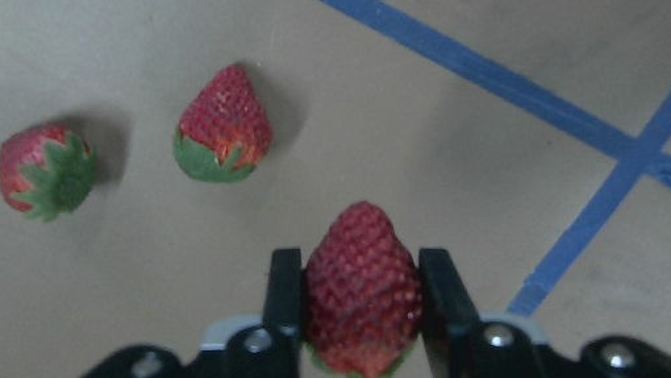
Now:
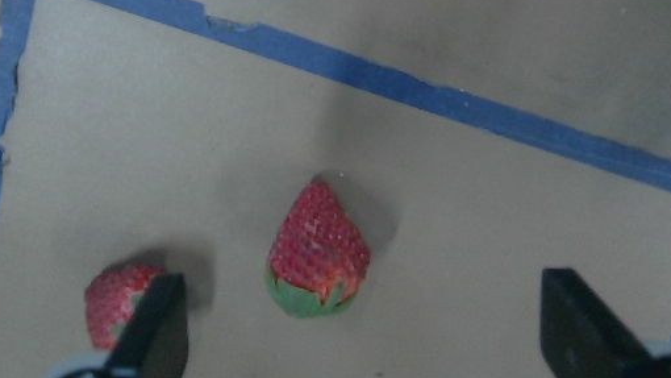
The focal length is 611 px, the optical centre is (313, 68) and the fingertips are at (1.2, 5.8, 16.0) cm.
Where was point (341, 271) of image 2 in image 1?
[242, 137]
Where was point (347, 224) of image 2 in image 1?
[256, 103]
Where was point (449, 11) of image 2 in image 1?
out of view
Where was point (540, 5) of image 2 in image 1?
out of view
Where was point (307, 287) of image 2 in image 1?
[208, 145]
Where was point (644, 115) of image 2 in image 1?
[530, 44]
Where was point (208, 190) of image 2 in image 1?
[134, 63]
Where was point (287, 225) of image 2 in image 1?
[201, 96]
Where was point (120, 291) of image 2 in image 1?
[34, 138]
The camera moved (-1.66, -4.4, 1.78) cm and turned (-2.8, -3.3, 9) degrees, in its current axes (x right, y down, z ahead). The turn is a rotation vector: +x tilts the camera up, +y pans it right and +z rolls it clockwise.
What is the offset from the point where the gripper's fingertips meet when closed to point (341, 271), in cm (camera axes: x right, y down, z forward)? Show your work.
In image 1: (242, 137)
Lens distortion: small
Without the rotation = (242, 137) rotated by (2.8, 3.3, -9) degrees = (287, 114)
Shift in y = 114 - 271 = -157 px
Pixels from centre = 114 - 68 = 46 px
Depth = (focal length * move down - pixels from centre * move ahead) / shift = (611 * (-4.4) - 46 * 1.78) / (-157) = (-2688.4 - 81.88) / (-157) = -2770.28 / (-157) = 17.6 cm
Right of the camera = (x - centre x) * depth / focal length = (341 - 313) * 17.6 / 611 = 0.8 cm
Down from the camera = (y - centre y) * depth / focal length = (271 - 68) * 17.6 / 611 = 5.8 cm
From the fingertips = (right, down, depth) - fingertips = (0.8, 5.8, 17.6) - (1.2, 5.8, 16.0) = (-0.4, 0.0, 1.6) cm
Would the fingertips close on that exact spot? no
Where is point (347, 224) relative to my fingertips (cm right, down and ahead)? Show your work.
In image 1: (256, 103)
Lens distortion: small
Without the rotation = (256, 103) rotated by (2.8, 3.3, -9) degrees = (295, 79)
Shift in y = 79 - 224 = -145 px
Pixels from centre = 79 - 68 = 11 px
Depth = (focal length * move down - pixels from centre * move ahead) / shift = (611 * (-4.4) - 11 * 1.78) / (-145) = (-2688.4 - 19.58) / (-145) = -2707.98 / (-145) = 18.7 cm
Right of the camera = (x - centre x) * depth / focal length = (347 - 313) * 18.7 / 611 = 1.0 cm
Down from the camera = (y - centre y) * depth / focal length = (224 - 68) * 18.7 / 611 = 4.8 cm
From the fingertips = (right, down, depth) - fingertips = (1.0, 4.8, 18.7) - (1.2, 5.8, 16.0) = (-0.2, -1.0, 2.7) cm
Would the fingertips close on that exact spot? no
